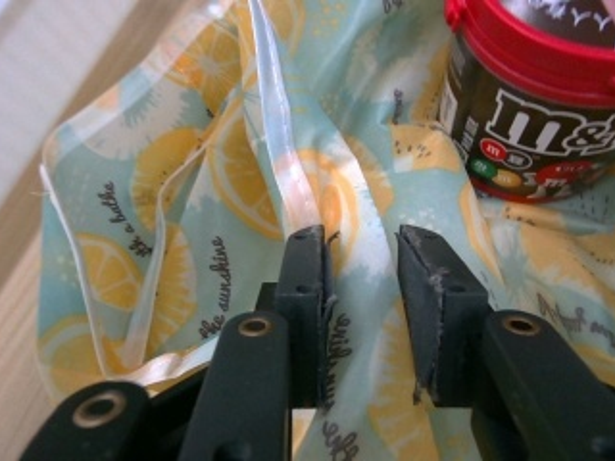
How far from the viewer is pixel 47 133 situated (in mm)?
149

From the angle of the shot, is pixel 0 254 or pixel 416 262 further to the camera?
pixel 0 254

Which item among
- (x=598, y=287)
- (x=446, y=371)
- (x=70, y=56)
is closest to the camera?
(x=446, y=371)

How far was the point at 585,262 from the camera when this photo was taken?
131 mm

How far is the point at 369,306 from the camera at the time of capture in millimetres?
87

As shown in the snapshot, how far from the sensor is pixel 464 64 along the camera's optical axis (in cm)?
11.2

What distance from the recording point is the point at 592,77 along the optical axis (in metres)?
0.089

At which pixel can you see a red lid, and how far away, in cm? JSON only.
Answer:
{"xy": [571, 73], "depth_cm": 9.0}

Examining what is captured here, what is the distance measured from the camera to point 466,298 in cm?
7.0

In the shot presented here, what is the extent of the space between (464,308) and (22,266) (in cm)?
18.2

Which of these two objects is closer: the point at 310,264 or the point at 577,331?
the point at 310,264

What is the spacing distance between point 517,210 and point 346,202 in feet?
0.259

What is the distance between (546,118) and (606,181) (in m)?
0.058

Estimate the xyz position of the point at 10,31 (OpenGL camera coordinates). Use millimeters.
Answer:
(-88, 59, -128)

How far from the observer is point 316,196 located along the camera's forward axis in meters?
0.097

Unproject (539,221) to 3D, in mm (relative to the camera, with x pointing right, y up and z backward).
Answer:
(80, 3, -140)

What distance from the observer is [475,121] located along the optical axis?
0.398ft

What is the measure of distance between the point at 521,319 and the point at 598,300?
0.255 ft
